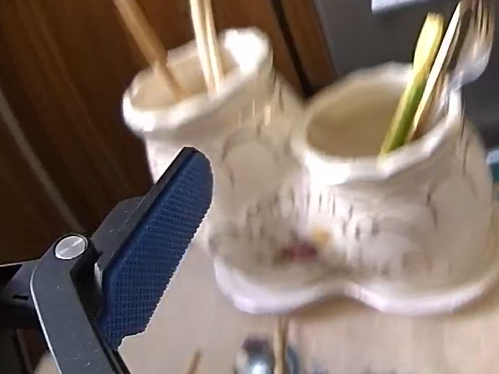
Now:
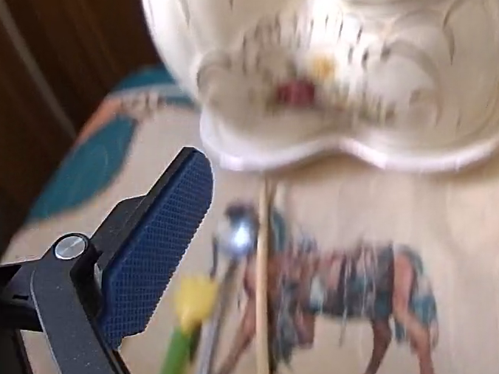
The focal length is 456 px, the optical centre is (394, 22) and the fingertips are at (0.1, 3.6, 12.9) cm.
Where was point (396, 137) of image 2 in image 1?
[394, 284]
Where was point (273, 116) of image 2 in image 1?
[280, 268]
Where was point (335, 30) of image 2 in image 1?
[329, 207]
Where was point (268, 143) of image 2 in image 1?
[278, 287]
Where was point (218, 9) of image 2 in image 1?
[222, 191]
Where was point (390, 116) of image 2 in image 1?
[385, 273]
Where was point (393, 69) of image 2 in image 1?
[383, 241]
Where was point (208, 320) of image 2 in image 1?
out of view
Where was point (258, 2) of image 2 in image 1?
[258, 183]
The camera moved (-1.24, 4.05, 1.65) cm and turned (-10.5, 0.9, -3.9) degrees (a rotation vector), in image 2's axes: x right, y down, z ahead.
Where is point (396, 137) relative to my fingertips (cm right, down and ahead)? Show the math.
In image 1: (394, 284)
Lens distortion: too large to triangulate
Depth by eye ≈ 20.6 cm
Right of the camera = (x - centre x) · depth / focal length = (396 - 394) · 20.6 / 456 = 0.1 cm
Down from the camera = (y - centre y) · depth / focal length = (137 - 22) · 20.6 / 456 = 5.2 cm
Offset = (right, down, depth) - fingertips = (0.1, 5.2, 20.6) - (0.1, 3.6, 12.9) = (0.0, 1.6, 7.7) cm
Between the fingers? no
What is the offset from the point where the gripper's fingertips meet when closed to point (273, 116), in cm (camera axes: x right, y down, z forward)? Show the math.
In image 1: (280, 268)
Lens distortion: too large to triangulate
Depth by eye ≈ 21.3 cm
Right of the camera ≈ -5.9 cm
Down from the camera ≈ 4.5 cm
Offset = (right, down, depth) - fingertips = (-5.9, 4.5, 21.3) - (0.1, 3.6, 12.9) = (-6.0, 0.9, 8.4) cm
Between the fingers? no
